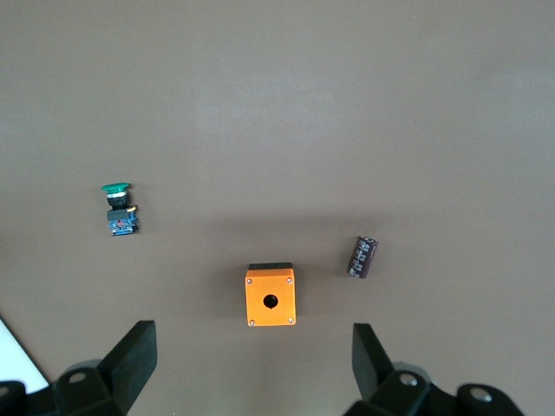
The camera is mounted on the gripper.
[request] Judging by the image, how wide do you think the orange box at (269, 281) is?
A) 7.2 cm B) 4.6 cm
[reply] A
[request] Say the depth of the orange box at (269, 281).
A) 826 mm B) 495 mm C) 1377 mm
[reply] B
